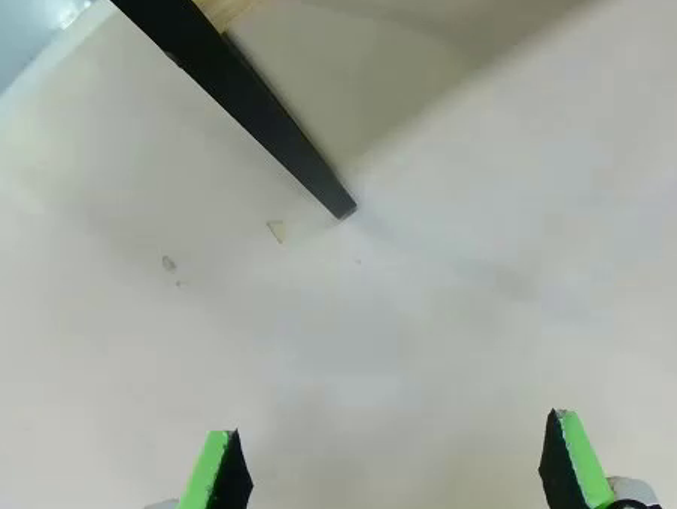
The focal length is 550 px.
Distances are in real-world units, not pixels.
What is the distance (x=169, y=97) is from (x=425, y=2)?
5.93 inches

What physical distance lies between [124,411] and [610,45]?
31.8cm

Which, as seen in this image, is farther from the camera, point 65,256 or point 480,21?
point 65,256

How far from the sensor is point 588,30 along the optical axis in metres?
0.247

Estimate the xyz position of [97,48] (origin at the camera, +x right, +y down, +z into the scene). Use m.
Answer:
(-0.156, -0.133, 0.312)

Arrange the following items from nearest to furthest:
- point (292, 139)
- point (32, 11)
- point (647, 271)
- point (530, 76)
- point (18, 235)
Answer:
point (292, 139), point (647, 271), point (530, 76), point (18, 235), point (32, 11)

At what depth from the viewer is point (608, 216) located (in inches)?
9.07

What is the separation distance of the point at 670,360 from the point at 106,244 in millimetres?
293

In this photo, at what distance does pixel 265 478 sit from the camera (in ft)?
0.802

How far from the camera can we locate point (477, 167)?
9.74 inches

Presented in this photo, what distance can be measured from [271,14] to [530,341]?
221mm

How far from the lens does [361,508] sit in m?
0.233

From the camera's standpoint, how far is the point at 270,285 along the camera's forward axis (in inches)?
10.21

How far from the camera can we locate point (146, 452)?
0.260 m

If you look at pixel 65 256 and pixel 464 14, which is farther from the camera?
pixel 65 256

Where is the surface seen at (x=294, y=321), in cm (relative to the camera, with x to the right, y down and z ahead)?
(-2.1, 3.1, 25.4)

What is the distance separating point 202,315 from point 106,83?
0.161m

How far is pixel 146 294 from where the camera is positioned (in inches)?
10.76

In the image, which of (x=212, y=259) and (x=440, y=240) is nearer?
(x=440, y=240)

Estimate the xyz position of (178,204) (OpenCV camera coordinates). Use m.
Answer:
(-0.084, -0.027, 0.278)

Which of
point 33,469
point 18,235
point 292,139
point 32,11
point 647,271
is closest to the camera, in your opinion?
point 292,139

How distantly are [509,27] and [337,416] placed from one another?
0.211m

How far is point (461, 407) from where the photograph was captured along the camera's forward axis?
0.759 ft
